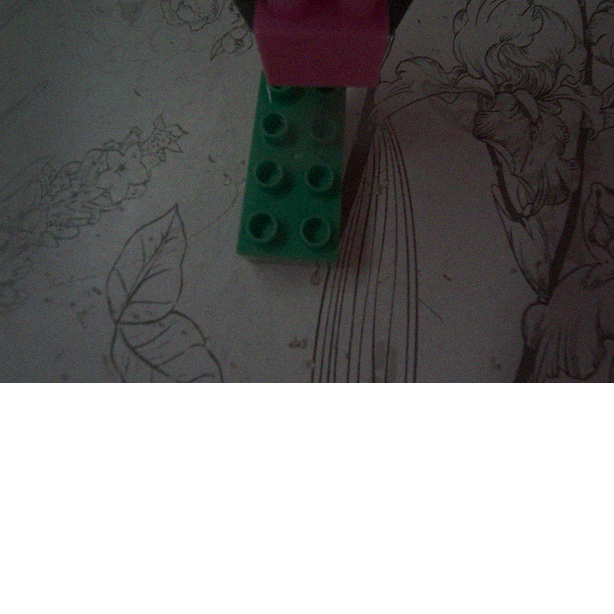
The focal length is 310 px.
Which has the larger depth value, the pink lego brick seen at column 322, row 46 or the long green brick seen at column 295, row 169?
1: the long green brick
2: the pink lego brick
1: the long green brick
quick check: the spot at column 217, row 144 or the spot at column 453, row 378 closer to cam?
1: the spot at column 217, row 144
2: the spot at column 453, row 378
2: the spot at column 453, row 378
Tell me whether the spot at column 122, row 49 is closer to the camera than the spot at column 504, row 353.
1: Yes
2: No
2: No
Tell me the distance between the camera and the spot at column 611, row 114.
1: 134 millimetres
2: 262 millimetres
1: 134 millimetres
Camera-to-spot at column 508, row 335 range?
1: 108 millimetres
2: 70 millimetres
1: 108 millimetres
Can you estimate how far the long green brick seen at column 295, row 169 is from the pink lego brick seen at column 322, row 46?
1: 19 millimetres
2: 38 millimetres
2: 38 millimetres
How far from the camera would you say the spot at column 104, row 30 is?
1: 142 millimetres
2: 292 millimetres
1: 142 millimetres
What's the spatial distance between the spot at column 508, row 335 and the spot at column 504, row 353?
6 millimetres
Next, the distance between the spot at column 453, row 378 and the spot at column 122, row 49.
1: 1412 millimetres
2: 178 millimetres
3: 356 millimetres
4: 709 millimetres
2: 178 millimetres
